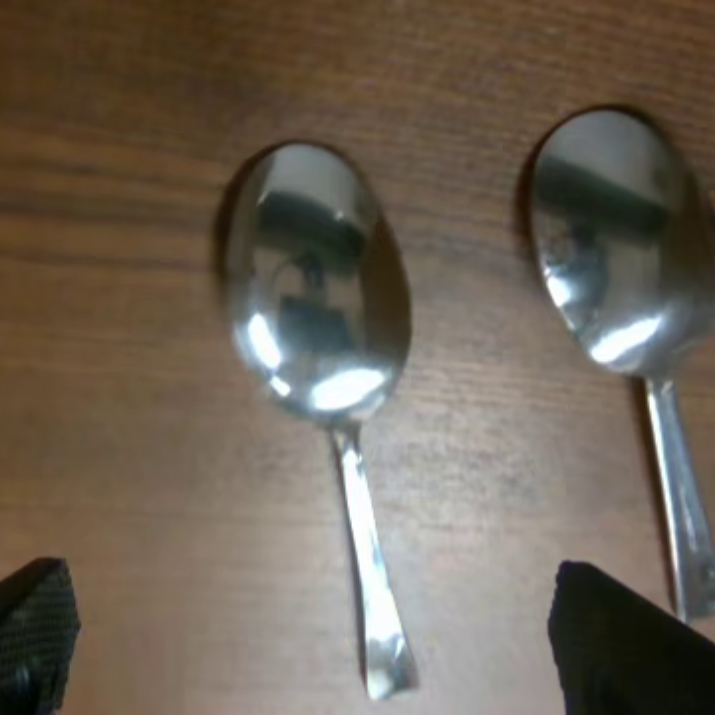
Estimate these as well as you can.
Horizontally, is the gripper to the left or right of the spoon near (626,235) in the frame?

left

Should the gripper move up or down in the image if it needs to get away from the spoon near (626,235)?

down

